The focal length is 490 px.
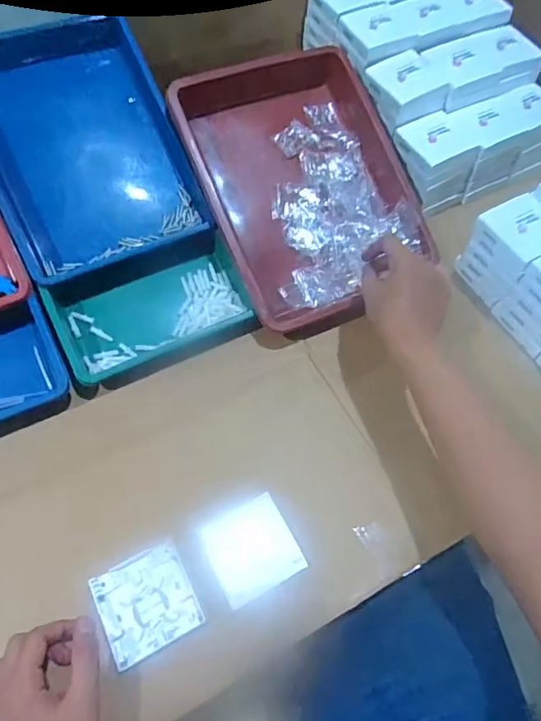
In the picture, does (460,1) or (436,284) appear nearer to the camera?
(436,284)

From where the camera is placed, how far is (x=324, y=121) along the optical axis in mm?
689

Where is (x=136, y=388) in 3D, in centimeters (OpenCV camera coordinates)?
(-16.6, 3.5, 60.6)

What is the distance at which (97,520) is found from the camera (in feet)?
1.846

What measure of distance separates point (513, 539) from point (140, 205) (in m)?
0.580

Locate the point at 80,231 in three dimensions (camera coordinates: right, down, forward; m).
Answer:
(-0.245, -0.165, 0.629)

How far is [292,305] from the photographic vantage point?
64.9 centimetres

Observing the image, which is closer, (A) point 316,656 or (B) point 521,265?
(A) point 316,656

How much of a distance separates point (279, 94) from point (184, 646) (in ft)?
2.231

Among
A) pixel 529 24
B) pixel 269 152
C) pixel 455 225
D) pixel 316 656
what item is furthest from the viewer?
pixel 529 24

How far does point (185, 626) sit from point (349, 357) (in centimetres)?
35.5

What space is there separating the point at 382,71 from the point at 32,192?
495 mm

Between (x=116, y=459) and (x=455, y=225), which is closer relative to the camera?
(x=116, y=459)

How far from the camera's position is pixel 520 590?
402 millimetres

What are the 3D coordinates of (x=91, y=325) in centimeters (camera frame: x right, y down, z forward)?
(-22.3, -4.4, 61.2)

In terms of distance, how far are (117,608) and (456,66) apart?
2.598 feet

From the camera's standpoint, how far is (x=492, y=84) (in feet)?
2.230

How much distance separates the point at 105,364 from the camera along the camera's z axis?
59.0 centimetres

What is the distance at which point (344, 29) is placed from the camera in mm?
693

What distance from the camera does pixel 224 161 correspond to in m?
0.656

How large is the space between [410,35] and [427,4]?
0.059 meters

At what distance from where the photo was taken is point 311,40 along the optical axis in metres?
0.783

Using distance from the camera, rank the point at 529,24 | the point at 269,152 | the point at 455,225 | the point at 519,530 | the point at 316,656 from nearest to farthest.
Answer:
the point at 519,530, the point at 316,656, the point at 269,152, the point at 455,225, the point at 529,24
